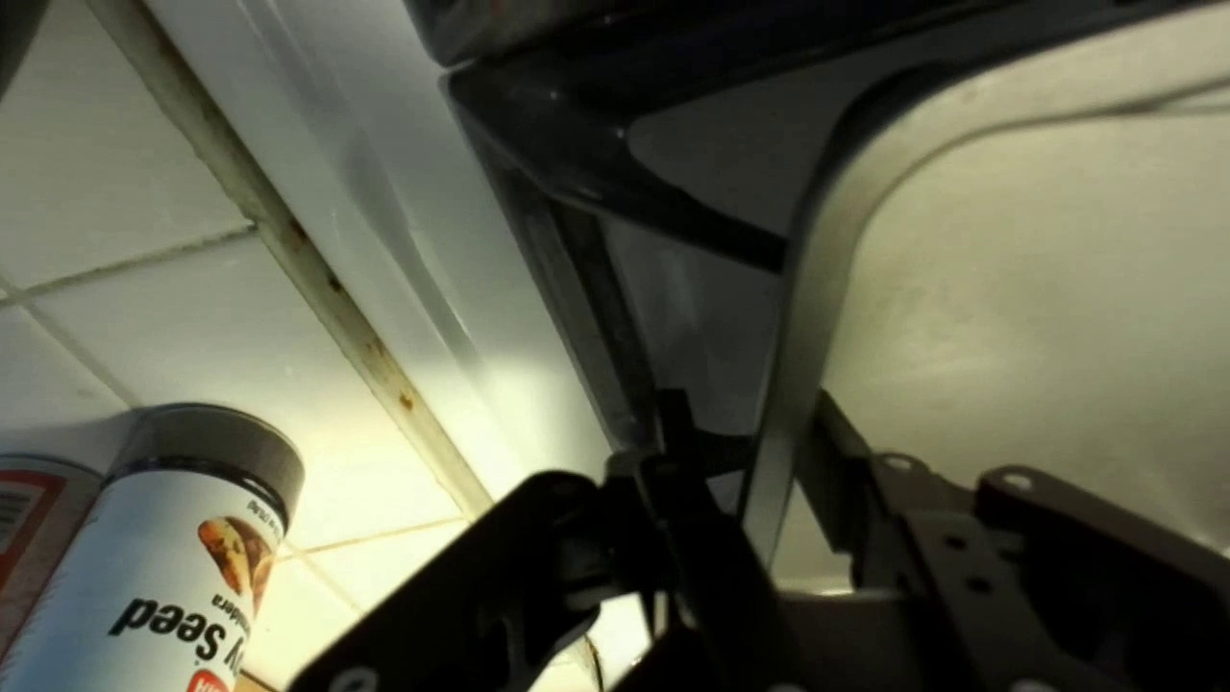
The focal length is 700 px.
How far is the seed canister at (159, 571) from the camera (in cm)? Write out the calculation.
Actual span ≈ 4.3 cm
Opposite edges: (82, 528), (251, 624)
Span in pixels = √((251 − 82)² + (624 − 528)²) = 194 px
Depth = focal length × actual span ÷ span in pixels = 700 × 4.3 ÷ 194 = 15.5 cm
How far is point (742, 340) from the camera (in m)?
0.189
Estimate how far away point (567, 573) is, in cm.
11.7
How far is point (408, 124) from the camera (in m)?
0.143
